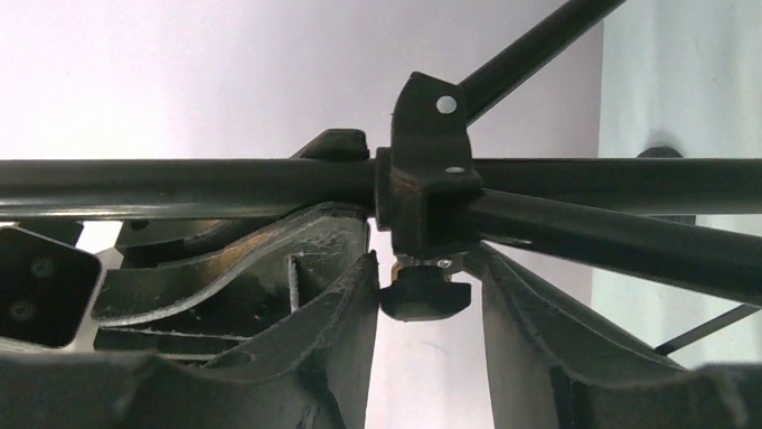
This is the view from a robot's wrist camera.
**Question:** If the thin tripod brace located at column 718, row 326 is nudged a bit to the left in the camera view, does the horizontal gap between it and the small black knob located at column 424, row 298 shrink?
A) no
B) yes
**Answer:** B

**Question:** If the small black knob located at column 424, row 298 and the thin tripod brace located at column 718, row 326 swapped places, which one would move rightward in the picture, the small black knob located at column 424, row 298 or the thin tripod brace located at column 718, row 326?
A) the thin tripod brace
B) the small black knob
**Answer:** B

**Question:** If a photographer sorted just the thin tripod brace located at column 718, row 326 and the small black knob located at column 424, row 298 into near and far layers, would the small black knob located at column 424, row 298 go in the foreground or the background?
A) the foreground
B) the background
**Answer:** A

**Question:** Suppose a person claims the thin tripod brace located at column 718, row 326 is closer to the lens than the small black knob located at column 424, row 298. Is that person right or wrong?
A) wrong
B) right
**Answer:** A

